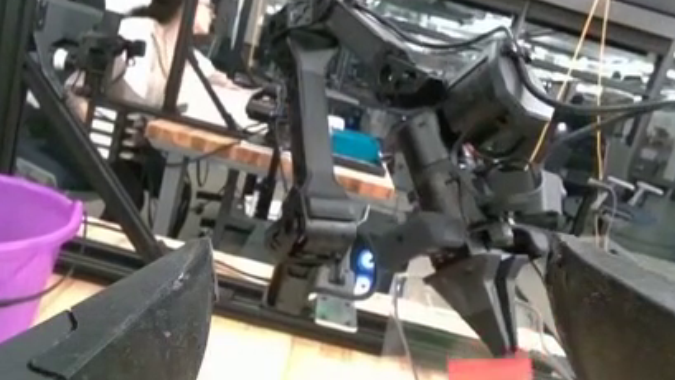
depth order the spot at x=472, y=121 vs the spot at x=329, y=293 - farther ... the spot at x=329, y=293
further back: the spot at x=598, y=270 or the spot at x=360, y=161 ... the spot at x=360, y=161
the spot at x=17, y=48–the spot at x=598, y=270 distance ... 62.2 cm
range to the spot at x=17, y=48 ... 55.4 cm
